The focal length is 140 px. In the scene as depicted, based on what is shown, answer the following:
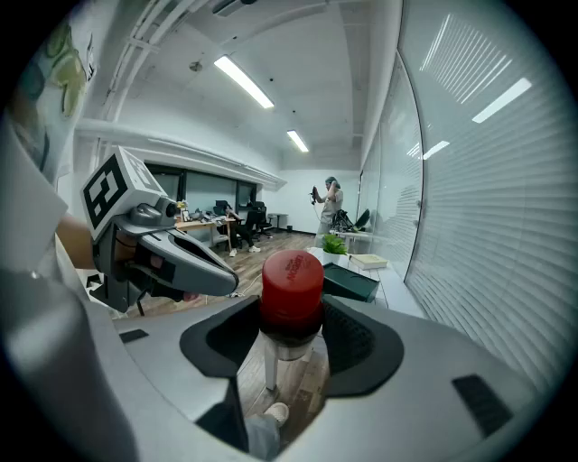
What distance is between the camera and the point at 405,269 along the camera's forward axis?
611 mm

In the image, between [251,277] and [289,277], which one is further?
[251,277]

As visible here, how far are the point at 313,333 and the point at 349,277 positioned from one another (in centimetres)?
51.1

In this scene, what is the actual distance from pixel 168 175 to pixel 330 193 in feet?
10.786

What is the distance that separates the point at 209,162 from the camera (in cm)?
260.9

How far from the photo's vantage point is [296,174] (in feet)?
16.363

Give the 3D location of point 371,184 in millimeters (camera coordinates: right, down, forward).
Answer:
(1376, -779, 2051)

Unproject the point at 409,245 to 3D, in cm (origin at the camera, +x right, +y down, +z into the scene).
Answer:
(67.6, 8.8, 62.7)

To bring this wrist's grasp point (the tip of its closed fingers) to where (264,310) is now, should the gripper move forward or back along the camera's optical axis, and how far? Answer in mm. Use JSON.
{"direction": "back", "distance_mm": 18}

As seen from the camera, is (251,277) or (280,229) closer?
(251,277)

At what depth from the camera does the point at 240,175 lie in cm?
371.1

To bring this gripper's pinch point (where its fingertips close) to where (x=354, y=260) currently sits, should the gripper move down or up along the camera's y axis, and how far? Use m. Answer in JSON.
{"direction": "down", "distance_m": 0.144}

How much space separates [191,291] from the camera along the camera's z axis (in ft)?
0.341

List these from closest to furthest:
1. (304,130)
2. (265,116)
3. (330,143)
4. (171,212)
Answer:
(171,212) < (265,116) < (304,130) < (330,143)

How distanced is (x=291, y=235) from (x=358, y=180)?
3.140 meters

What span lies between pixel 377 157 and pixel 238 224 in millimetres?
3183

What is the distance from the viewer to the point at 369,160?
231.5 cm

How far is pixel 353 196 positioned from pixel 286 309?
4725 mm

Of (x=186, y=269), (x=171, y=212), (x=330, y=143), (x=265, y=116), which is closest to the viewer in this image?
(x=186, y=269)

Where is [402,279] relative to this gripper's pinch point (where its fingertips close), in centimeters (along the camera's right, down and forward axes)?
(64.1, 22.5, 51.5)

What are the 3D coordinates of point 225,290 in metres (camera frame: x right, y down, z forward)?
(-0.066, 0.061, 0.125)

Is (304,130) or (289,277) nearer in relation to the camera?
(289,277)

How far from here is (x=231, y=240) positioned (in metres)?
2.881

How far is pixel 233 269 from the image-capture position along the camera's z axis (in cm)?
226.9

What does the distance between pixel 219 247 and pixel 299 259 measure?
143.09 inches

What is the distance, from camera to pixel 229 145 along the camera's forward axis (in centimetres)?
298.2

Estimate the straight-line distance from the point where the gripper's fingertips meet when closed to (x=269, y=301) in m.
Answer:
0.027
